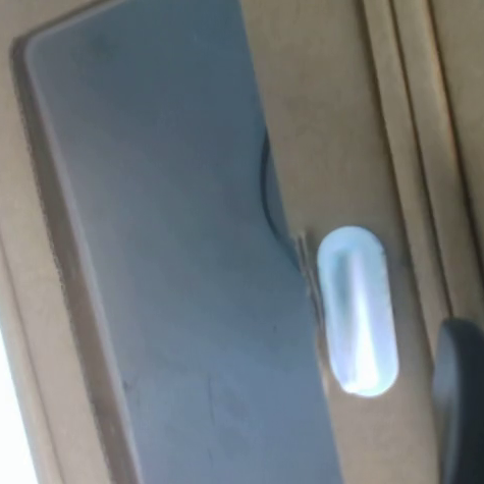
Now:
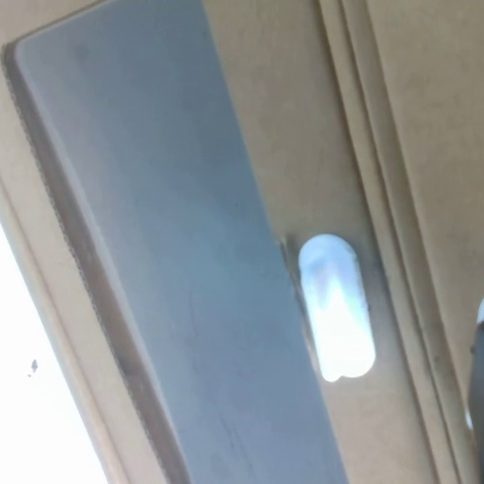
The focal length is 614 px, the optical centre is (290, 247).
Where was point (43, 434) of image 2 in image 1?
out of view
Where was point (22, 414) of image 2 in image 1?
out of view
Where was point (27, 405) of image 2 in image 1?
out of view
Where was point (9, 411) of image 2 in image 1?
out of view
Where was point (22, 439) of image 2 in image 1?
out of view
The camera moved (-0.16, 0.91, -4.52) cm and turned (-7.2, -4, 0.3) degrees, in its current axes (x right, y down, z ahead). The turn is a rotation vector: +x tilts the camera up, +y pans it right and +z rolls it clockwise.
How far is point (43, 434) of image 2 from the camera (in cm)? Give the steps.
In image 1: out of view, so can't triangulate
Depth by eye ≈ 22.3 cm
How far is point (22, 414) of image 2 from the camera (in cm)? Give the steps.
In image 1: out of view, so can't triangulate
Depth by eye ≈ 21.7 cm
